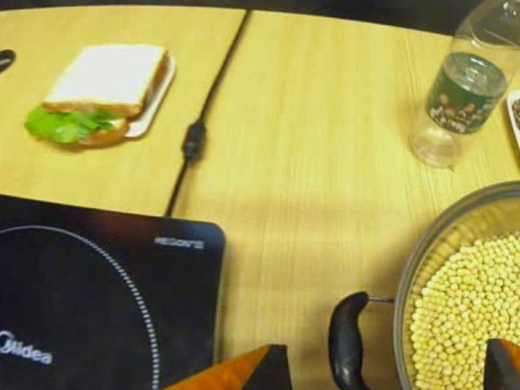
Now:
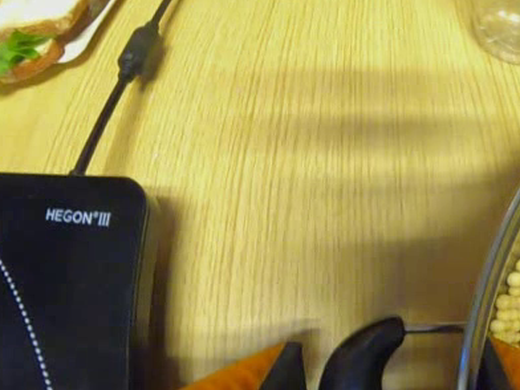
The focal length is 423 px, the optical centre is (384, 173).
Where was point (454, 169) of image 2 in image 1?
[391, 231]
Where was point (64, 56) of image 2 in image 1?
[130, 131]
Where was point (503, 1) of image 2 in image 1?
[428, 129]
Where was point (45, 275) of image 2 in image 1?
[153, 276]
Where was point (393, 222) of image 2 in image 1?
[354, 260]
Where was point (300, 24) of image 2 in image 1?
[298, 132]
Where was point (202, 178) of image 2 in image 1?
[238, 228]
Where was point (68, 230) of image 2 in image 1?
[172, 250]
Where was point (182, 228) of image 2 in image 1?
[226, 258]
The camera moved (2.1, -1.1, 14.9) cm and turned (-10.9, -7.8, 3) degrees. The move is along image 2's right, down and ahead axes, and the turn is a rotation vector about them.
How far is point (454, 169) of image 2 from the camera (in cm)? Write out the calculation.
In image 1: (391, 231)
Lens distortion: too large to triangulate
Depth ≈ 22.2 cm
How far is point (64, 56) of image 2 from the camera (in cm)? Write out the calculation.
In image 1: (130, 131)
Lens distortion: too large to triangulate
Depth ≈ 21.9 cm
